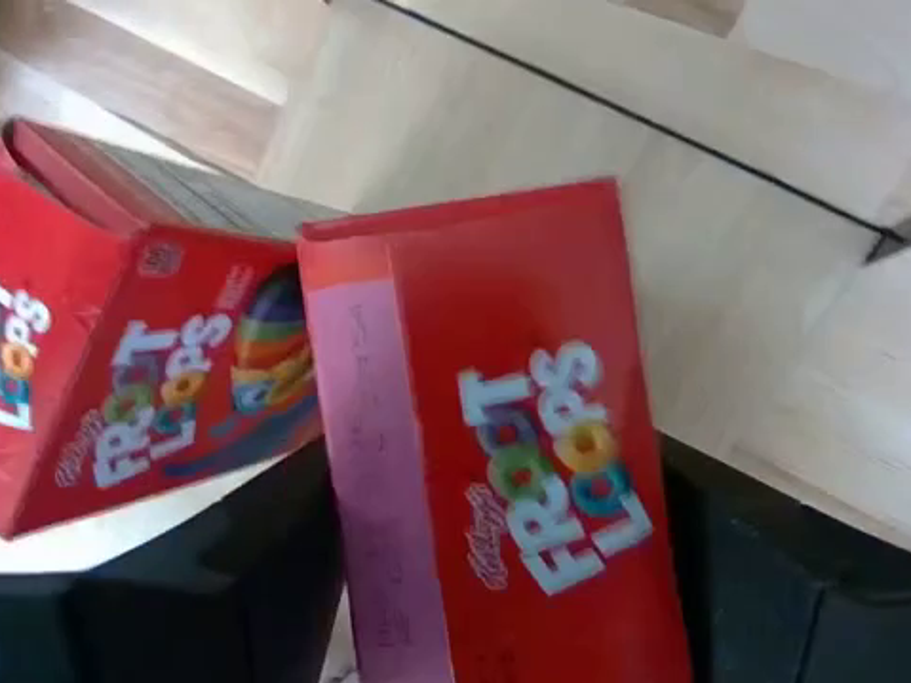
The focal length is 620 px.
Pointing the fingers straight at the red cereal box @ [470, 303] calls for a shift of 7 millimeters to the left and 35 millimeters up.
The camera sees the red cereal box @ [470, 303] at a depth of 73 millimeters.
